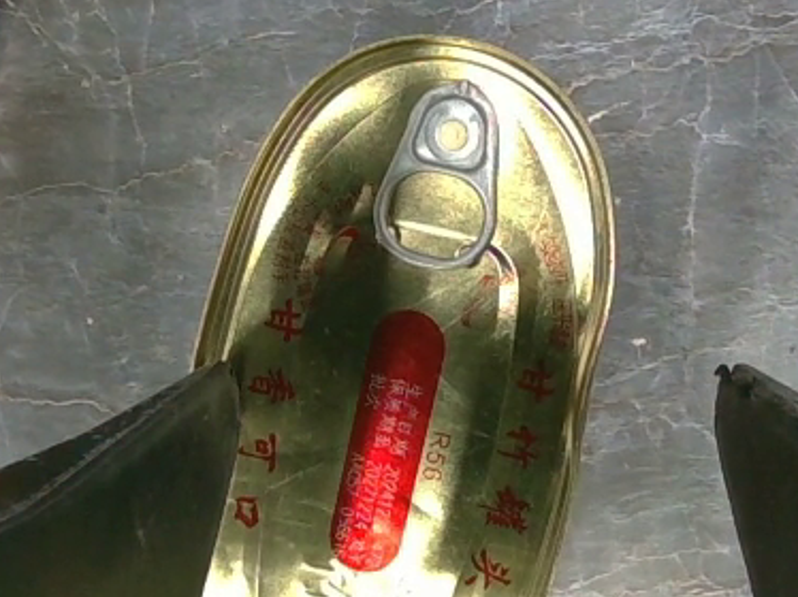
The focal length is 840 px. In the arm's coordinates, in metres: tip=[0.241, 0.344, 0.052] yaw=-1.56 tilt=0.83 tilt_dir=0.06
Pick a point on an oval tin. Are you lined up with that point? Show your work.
Oval tin: pixel (415, 389)
Where the gripper would land, going straight down: (474, 393)
Offset right in the picture: about -0.011 m
Offset up in the picture: about 0.001 m
Picture right, in the arm's axes = (cos(yaw), sin(yaw)) = (cos(-1.56), sin(-1.56)) = (0.011, -1.000)
Picture up, in the arm's axes = (-sin(yaw), cos(yaw)) = (1.000, 0.011)
Move = offset right * picture right + offset up * picture up = -0.011 * (0.011, -1.000) + 0.001 * (1.000, 0.011) = (0.001, 0.011) m
New position = tip + move = (0.241, 0.344) + (0.001, 0.011) = (0.242, 0.355) m
Distance to move = sqrt(0.001^2 + 0.011^2) = 0.011 m
Lined up (within 0.02 m)? 0.011 < 0.02, so yes
